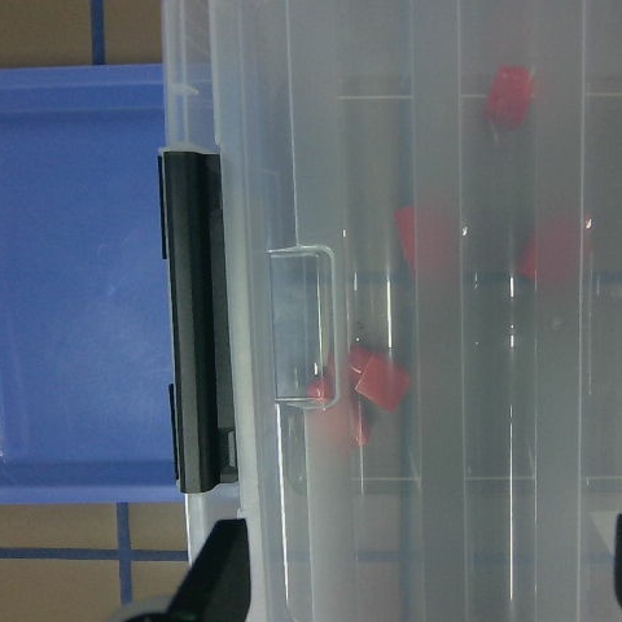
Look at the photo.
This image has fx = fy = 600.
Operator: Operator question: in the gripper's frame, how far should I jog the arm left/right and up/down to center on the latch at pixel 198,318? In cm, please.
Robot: left: 10.6 cm, up: 3.9 cm
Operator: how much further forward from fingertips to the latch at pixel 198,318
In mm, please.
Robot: approximately 148 mm
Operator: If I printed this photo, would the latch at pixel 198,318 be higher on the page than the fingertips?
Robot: yes
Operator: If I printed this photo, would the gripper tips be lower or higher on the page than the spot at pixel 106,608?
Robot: higher
